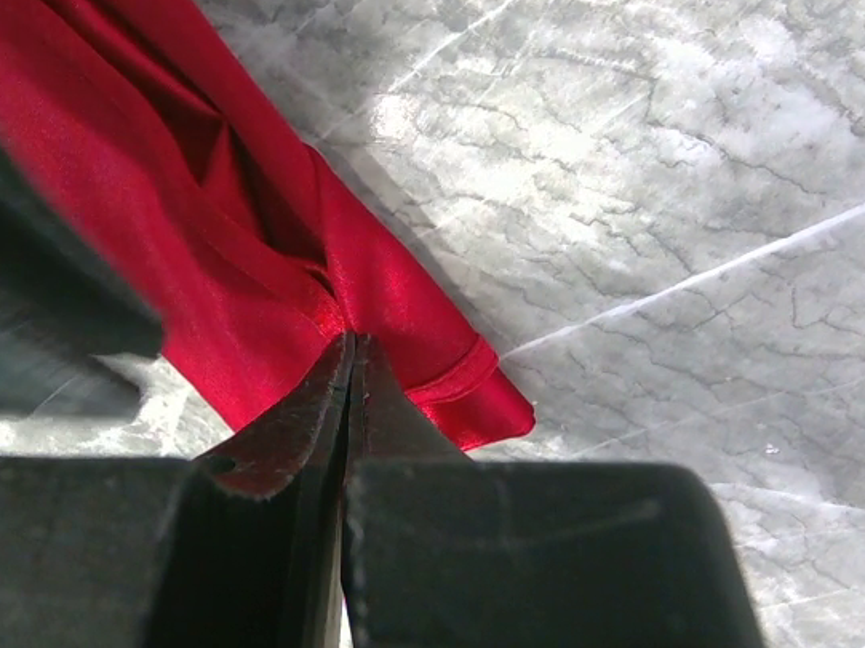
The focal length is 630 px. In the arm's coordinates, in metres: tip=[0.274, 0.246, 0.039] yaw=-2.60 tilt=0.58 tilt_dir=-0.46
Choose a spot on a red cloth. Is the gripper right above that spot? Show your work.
Red cloth: at (48, 8)
Spot straight below the gripper: (392, 306)
Error right in the picture ≈ -0.082 m
Error up in the picture ≈ 0.076 m
Picture right, in the arm's axes = (cos(yaw), sin(yaw)) = (cos(-2.60), sin(-2.60)) = (-0.857, -0.516)
Picture up, in the arm's axes = (-sin(yaw), cos(yaw)) = (0.516, -0.857)
Move = error right × picture right + error up × picture up = -0.082 × (-0.857, -0.516) + 0.076 × (0.516, -0.857) = (0.109, -0.023) m
Goal = tip + move = (0.274, 0.246) + (0.109, -0.023) = (0.383, 0.223) m
Length of the move = √(0.109² + (-0.023)²) = 0.111 m
Lined up (within 0.02 m)? 0.111 ≥ 0.02, so no
